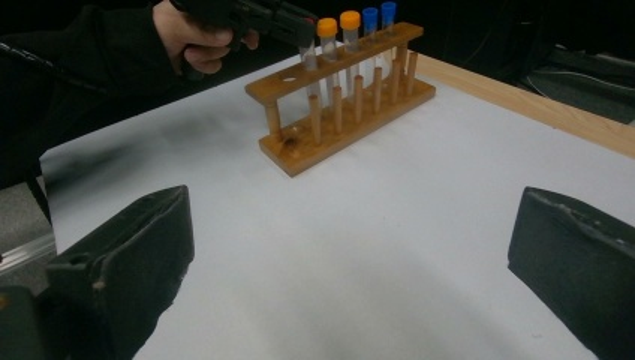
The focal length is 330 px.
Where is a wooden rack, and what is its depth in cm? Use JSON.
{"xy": [298, 144], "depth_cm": 36.7}
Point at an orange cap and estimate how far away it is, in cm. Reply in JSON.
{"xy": [327, 24], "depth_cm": 32.7}
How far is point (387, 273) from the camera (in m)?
0.260
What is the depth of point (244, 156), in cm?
38.1
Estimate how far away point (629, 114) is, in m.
1.370
